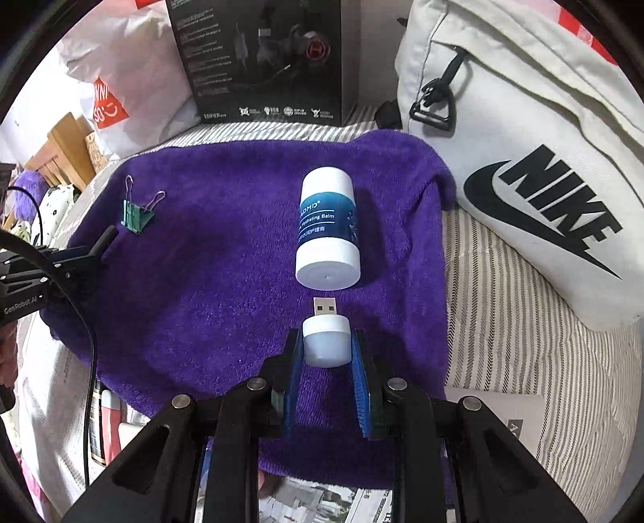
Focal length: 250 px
Q: To reach the white USB plug light, which vertical direction in the picture must the grey Nike bag at x=508, y=128 travel?
A: Down
Q: Does the white USB plug light stay within the width that fits between gripper fingers opened to 0.95 cm? Answer yes or no.
A: No
Q: What camera-frame translation would place the grey Nike bag at x=508, y=128 exactly where the towel at x=191, y=302 is (left/right, up/down, forward/back)? Report lengths in centimetres. Roughly is fine.
A: 21 cm to the left, 11 cm down, 5 cm forward
Q: Direction check: does moving the white USB plug light to the towel at x=191, y=302 mean going left or right in the image?
A: Left
